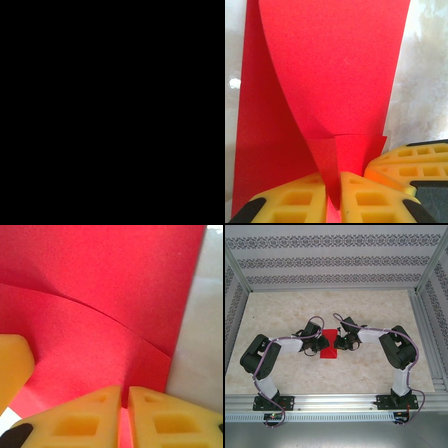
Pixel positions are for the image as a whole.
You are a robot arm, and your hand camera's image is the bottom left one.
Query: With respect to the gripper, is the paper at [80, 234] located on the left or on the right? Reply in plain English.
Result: In the photo, the paper at [80, 234] is found to the left of the gripper.
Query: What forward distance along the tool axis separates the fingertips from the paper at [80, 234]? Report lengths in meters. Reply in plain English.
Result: Depth-wise, along the approach, the paper at [80, 234] lies in front of the fingers by 0.016m.
